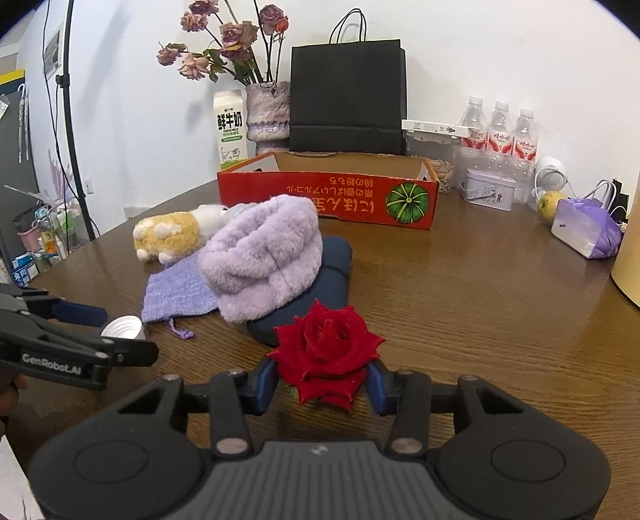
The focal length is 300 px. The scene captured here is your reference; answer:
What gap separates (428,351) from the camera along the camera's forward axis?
20.4 cm

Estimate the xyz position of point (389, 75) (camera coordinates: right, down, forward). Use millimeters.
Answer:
(135, -417, 461)

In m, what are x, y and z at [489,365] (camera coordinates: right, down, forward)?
(0.123, 0.056, 0.187)

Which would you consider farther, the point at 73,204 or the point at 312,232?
the point at 73,204

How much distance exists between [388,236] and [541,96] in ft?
1.82

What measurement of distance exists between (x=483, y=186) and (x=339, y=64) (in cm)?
38.4

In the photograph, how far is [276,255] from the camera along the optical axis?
0.18 meters

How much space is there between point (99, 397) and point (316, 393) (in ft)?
0.55

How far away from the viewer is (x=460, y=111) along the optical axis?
53.6 cm

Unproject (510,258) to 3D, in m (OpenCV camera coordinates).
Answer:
(0.245, -0.039, 0.326)

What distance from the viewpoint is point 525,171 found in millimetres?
503

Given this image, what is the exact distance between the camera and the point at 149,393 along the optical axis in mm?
75

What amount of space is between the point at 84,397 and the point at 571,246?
25.32 inches

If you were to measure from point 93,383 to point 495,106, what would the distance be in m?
0.77

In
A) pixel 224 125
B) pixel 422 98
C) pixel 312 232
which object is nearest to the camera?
pixel 312 232

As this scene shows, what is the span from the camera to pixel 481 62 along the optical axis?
0.44m

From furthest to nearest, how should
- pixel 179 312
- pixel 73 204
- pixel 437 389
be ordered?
pixel 73 204 → pixel 179 312 → pixel 437 389

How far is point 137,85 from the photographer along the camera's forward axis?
79.1cm

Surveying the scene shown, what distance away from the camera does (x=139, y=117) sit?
2.848 ft

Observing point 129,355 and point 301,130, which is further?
point 301,130

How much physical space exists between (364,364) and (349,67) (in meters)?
0.61

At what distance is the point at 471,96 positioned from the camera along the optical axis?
48.2 centimetres

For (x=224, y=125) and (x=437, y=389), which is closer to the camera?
(x=437, y=389)
